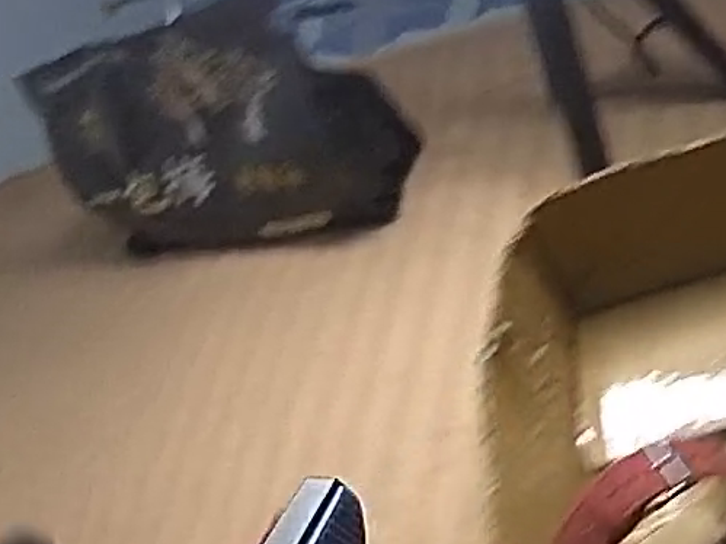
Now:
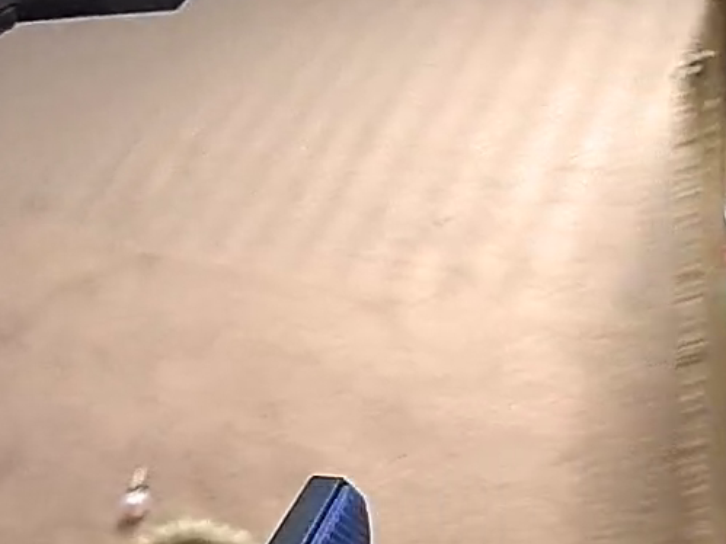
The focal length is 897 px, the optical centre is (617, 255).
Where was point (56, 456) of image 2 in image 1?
out of view
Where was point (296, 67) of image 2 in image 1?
[212, 374]
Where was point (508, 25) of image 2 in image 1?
[382, 289]
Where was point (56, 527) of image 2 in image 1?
out of view
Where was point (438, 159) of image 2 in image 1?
[337, 447]
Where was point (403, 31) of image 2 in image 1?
[294, 316]
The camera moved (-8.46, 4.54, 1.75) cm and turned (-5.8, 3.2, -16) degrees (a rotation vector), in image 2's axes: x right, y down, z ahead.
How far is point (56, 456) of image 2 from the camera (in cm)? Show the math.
Match in image 1: out of view, so can't triangulate
Depth ≈ 27.0 cm
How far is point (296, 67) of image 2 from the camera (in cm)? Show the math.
Match in image 1: (212, 374)
Lens distortion: too large to triangulate
Depth ≈ 40.5 cm
